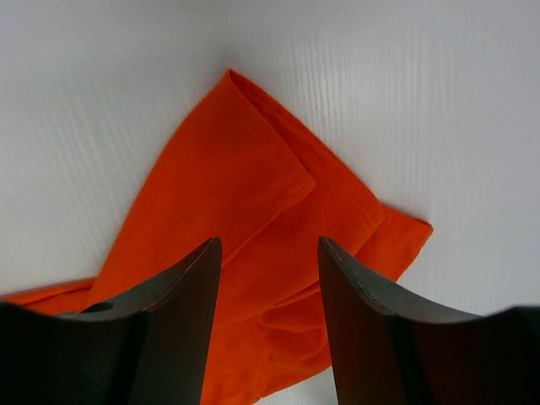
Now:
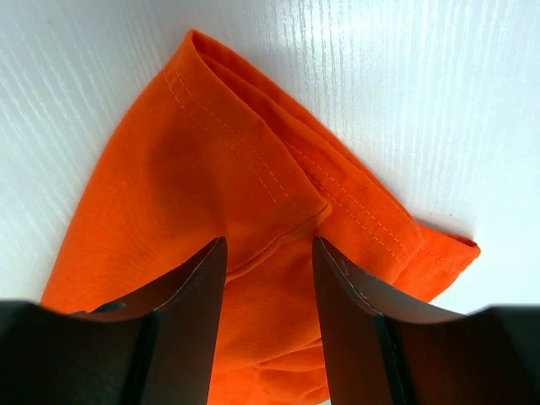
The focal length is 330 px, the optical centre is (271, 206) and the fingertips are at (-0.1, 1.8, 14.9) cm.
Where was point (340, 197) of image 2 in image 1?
[323, 178]
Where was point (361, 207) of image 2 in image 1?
[338, 186]
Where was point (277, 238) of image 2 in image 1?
[278, 206]
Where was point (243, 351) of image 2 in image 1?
[250, 301]
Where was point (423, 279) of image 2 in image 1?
[392, 252]
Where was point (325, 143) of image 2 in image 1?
[312, 140]
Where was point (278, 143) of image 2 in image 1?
[281, 141]
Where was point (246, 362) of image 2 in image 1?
[252, 312]
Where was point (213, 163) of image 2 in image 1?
[237, 155]
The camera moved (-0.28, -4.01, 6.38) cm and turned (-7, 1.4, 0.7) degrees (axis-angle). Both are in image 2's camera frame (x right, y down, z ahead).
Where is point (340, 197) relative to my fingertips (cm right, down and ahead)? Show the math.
Same point in image 1: (323, 178)
Lens distortion: small
Corrected for the turn = (323, 178) rotated by (7, -1.4, -0.7) degrees = (315, 136)
Shift in y = 136 - 197 = -61 px
Pixels from centre = 136 - 206 = -70 px
Depth = (focal length * move down - pixels from centre * move ahead) / shift = (330 * (-4.01) - (-70) * 6.38) / (-61) = (-1323.3 - (-446.6)) / (-61) = -876.7 / (-61) = 14.4 cm
Right of the camera = (x - centre x) * depth / focal length = (340 - 271) * 14.4 / 330 = 3.0 cm
Down from the camera = (y - centre y) * depth / focal length = (197 - 206) * 14.4 / 330 = -0.4 cm
Offset = (right, down, depth) - fingertips = (3.0, -0.4, 14.4) - (-0.1, 1.8, 14.9) = (3.1, -2.2, -0.5) cm
Between the fingers? no
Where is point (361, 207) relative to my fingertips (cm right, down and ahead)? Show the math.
Same point in image 1: (338, 186)
Lens distortion: small
Corrected for the turn = (338, 186) rotated by (7, -1.4, -0.7) degrees = (330, 144)
Shift in y = 144 - 207 = -63 px
Pixels from centre = 144 - 206 = -62 px
Depth = (focal length * move down - pixels from centre * move ahead) / shift = (330 * (-4.01) - (-62) * 6.38) / (-63) = (-1323.3 - (-395.56)) / (-63) = -927.74 / (-63) = 14.7 cm
Right of the camera = (x - centre x) * depth / focal length = (361 - 271) * 14.7 / 330 = 4.0 cm
Down from the camera = (y - centre y) * depth / focal length = (207 - 206) * 14.7 / 330 = 0.0 cm
Offset = (right, down, depth) - fingertips = (4.0, 0.0, 14.7) - (-0.1, 1.8, 14.9) = (4.1, -1.8, -0.2) cm
Between the fingers? maybe
